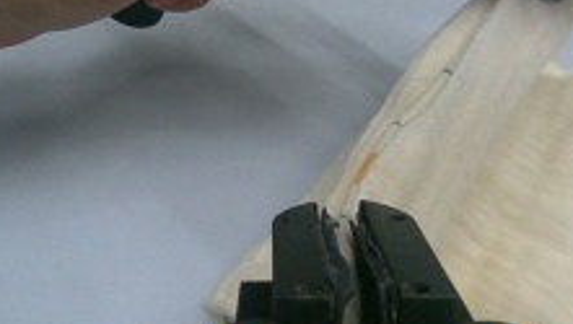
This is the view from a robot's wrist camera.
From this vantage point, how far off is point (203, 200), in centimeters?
Approx. 18.6cm.
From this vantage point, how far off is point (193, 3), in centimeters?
Approx. 19.9cm.
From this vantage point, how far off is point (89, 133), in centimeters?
Approx. 21.2cm.
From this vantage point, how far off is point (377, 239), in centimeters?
Approx. 9.0cm.
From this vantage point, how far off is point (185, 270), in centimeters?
Approx. 17.0cm.
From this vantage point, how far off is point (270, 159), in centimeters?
Approx. 19.4cm.
